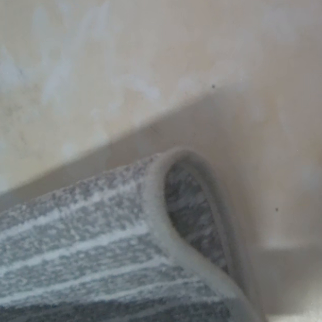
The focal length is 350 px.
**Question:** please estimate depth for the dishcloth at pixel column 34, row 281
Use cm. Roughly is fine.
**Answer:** About 18 centimeters.

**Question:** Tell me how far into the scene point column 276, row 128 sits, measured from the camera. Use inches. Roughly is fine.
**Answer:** Somewhere near 4 inches.

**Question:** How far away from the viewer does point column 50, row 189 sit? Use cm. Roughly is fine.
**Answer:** Approximately 18 centimeters.

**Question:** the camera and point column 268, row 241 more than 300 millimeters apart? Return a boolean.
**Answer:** false

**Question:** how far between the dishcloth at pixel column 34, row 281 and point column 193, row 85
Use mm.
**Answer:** About 115 millimeters.

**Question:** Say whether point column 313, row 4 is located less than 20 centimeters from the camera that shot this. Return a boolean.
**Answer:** true

